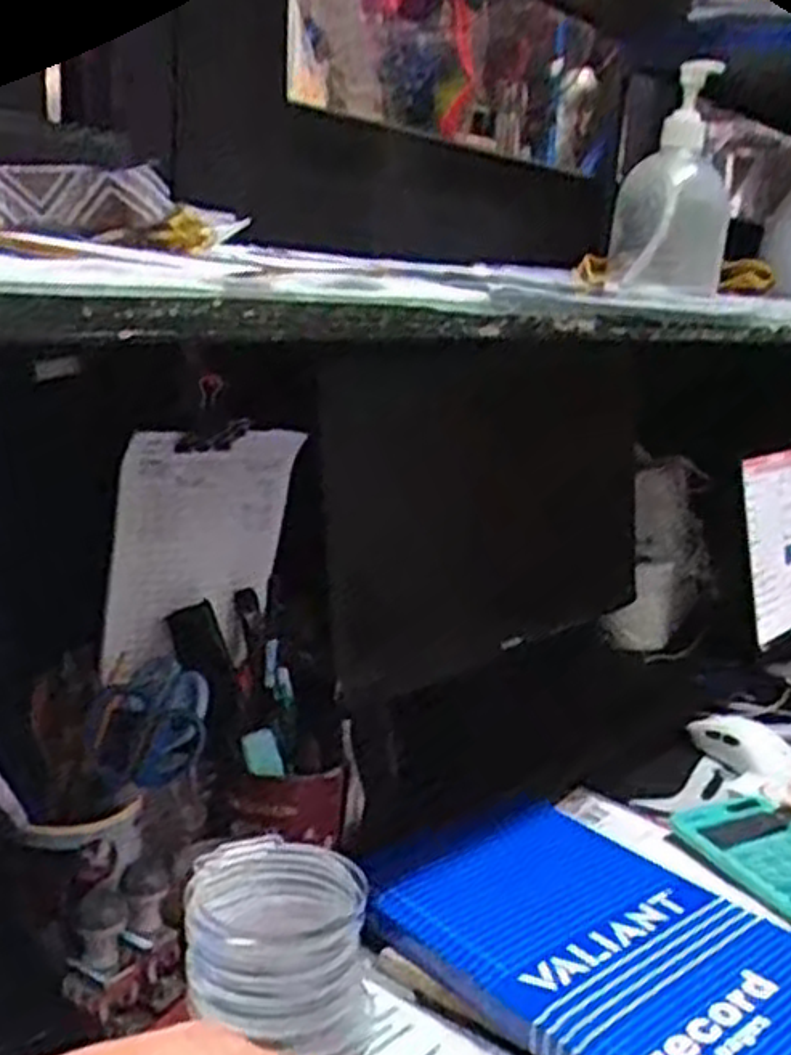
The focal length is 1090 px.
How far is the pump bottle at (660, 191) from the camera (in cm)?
85.7
